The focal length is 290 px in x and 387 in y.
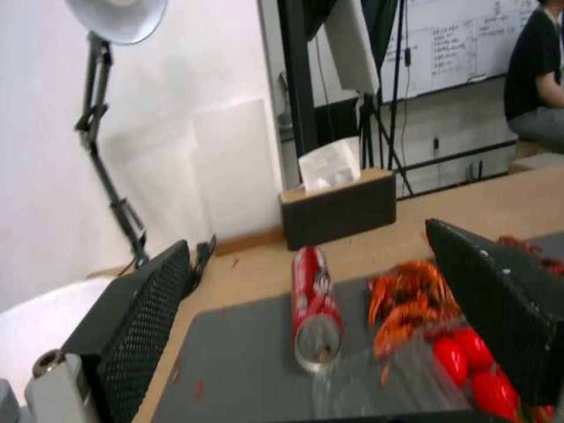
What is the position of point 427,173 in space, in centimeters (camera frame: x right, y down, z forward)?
(141.9, -30.2, 274.8)

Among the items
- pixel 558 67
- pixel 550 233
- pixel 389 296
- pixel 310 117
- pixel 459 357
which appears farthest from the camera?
pixel 558 67

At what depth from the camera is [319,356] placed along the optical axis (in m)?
0.307

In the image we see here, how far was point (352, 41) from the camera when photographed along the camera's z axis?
1132 mm

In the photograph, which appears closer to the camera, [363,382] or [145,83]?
[363,382]

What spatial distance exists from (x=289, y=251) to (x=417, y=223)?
0.837 ft

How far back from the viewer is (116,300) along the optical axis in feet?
0.268

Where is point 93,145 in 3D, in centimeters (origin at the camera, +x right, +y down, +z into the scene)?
(-35.2, -9.9, 53.2)

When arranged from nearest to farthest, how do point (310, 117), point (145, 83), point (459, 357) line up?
point (459, 357) → point (145, 83) → point (310, 117)

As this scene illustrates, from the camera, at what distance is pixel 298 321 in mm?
308

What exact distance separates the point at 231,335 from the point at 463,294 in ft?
1.122

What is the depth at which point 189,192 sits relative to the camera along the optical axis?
65.4 cm

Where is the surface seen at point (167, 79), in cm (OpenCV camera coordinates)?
(-24.1, -21.6, 60.1)

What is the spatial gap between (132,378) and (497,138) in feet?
11.146

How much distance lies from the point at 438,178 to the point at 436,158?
0.523ft

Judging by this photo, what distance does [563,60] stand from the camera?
1.839 metres

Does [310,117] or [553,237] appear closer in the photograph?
[553,237]

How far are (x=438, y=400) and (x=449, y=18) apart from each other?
266.3 cm

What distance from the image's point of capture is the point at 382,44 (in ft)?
3.693

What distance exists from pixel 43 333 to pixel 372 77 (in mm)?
1108

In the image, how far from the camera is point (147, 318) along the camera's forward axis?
8.5 cm

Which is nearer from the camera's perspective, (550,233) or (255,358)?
(255,358)

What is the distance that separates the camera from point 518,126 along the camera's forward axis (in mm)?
2060
